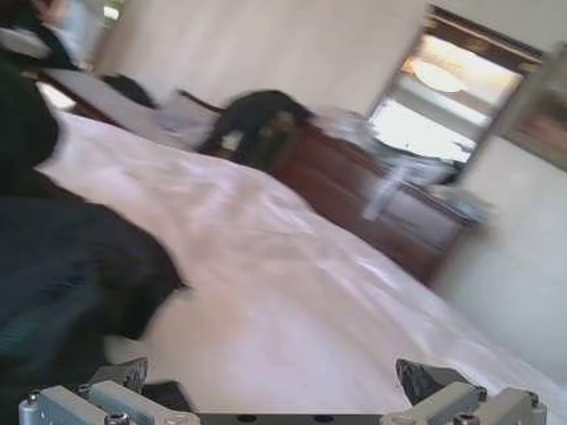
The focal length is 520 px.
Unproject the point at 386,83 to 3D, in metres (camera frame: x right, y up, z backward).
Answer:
(0.669, 0.846, -3.548)

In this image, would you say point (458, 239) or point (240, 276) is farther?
point (458, 239)

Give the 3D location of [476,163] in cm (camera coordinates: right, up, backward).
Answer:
(118.8, 30.0, -333.2)

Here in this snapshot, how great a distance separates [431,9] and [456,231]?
1.475 m

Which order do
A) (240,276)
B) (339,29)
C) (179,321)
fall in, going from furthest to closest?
(339,29)
(240,276)
(179,321)

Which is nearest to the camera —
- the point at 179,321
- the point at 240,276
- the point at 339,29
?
the point at 179,321

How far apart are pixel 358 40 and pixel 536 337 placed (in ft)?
7.270

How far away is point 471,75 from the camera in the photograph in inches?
131.45

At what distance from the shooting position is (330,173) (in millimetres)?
3165

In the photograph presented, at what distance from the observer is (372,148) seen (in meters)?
3.148

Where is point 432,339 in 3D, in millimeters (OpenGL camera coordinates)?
(269, -230, -948)

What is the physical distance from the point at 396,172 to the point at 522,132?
87.0 cm

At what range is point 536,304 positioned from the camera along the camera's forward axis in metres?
3.152

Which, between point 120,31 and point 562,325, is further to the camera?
point 120,31

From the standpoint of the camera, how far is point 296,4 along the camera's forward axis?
3845 mm

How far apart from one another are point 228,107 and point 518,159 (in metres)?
1.759

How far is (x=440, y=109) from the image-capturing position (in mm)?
3390

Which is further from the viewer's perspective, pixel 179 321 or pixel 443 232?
pixel 443 232

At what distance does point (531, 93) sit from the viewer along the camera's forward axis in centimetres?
324.2

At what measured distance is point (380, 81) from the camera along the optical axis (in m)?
3.585

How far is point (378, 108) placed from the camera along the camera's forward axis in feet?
11.578

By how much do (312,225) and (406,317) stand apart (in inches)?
17.85

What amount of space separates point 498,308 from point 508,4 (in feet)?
6.068
